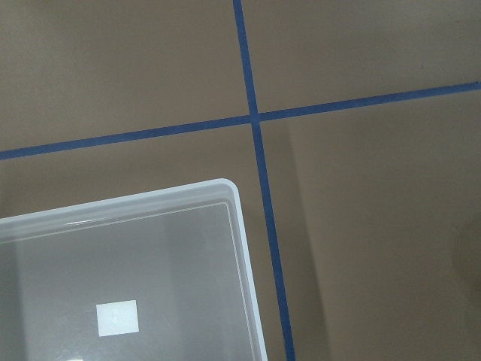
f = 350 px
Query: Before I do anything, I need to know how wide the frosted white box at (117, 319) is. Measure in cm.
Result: 4.5
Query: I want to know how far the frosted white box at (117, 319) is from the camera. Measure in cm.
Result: 39.2
